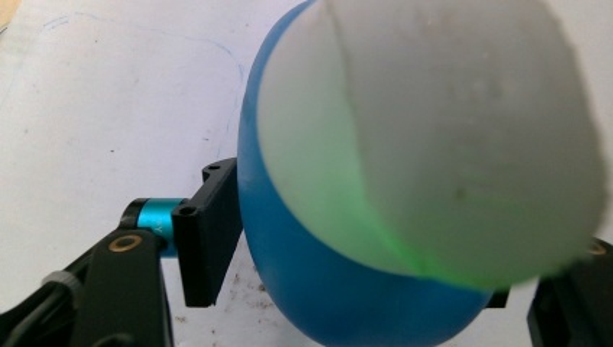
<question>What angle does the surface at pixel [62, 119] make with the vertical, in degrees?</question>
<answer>90</answer>
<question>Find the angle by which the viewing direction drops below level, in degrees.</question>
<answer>80</answer>
